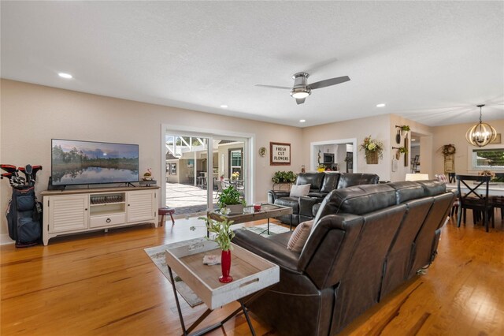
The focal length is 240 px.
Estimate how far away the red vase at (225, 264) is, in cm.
138.1
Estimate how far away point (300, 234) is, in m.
1.810
